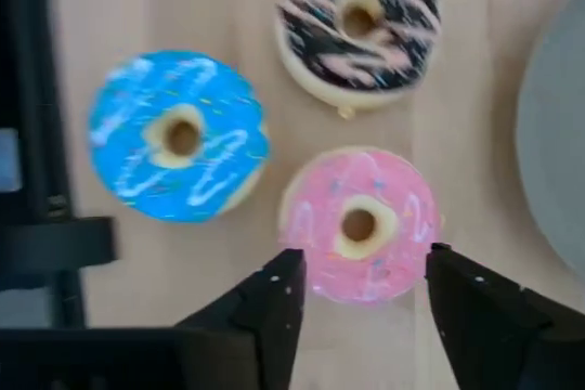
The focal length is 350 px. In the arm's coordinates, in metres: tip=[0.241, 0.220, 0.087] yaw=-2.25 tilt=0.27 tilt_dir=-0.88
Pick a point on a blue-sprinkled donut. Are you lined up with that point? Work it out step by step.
Blue-sprinkled donut: at (172, 87)
Going straight down, the gripper lands at: (344, 219)
Offset right in the picture: about -0.081 m
Offset up in the picture: about 0.063 m
Picture right, in the arm's axes = (cos(yaw), sin(yaw)) = (cos(-2.25), sin(-2.25)) = (-0.628, -0.778)
Picture up, in the arm's axes = (-sin(yaw), cos(yaw)) = (0.778, -0.628)
Move = offset right * picture right + offset up * picture up = -0.081 * (-0.628, -0.778) + 0.063 * (0.778, -0.628) = (0.100, 0.023) m
Target = tip + move = (0.241, 0.220) + (0.100, 0.023) = (0.341, 0.243) m
Length of the move = sqrt(0.100^2 + 0.023^2) = 0.103 m
Lined up (within 0.02 m)? 0.103 >= 0.02, so no
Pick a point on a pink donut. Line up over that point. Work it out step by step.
Pink donut: at (360, 184)
Going straight down, the gripper lands at: (344, 219)
Offset right in the picture: about 0.008 m
Offset up in the picture: about 0.018 m
Picture right, in the arm's axes = (cos(yaw), sin(yaw)) = (cos(-2.25), sin(-2.25)) = (-0.628, -0.778)
Picture up, in the arm's axes = (-sin(yaw), cos(yaw)) = (0.778, -0.628)
Move = offset right * picture right + offset up * picture up = 0.008 * (-0.628, -0.778) + 0.018 * (0.778, -0.628) = (0.009, -0.018) m
Target = tip + move = (0.241, 0.220) + (0.009, -0.018) = (0.250, 0.202) m
Length of the move = sqrt(0.009^2 + (-0.018)^2) = 0.02012 m
Lined up before the move (within 0.02 m)? 0.02012 >= 0.02, so no
